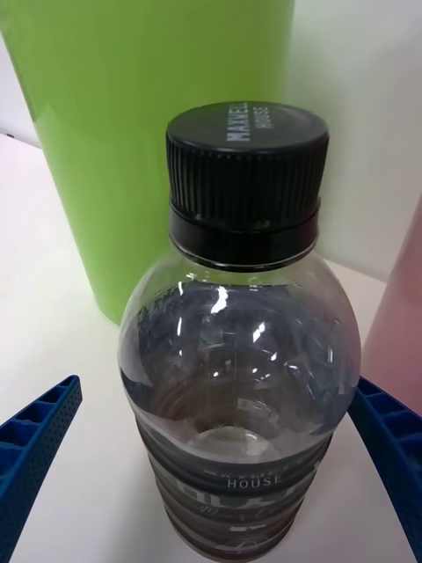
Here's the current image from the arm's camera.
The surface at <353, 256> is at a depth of 31.8 centimetres.
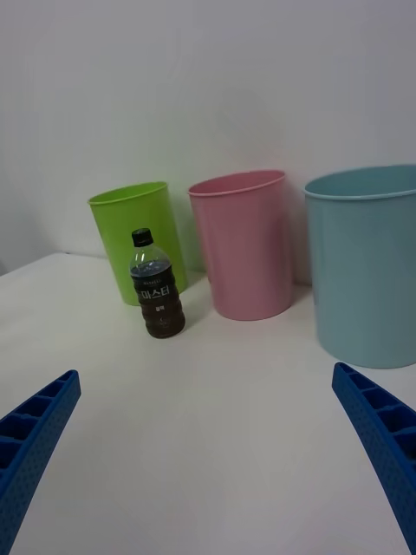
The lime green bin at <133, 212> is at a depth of 61.5 centimetres.
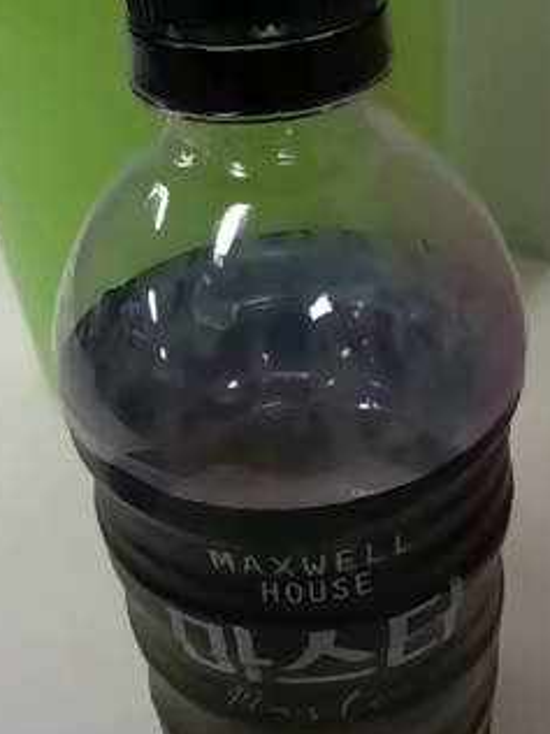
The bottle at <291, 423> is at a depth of 11.1 centimetres.
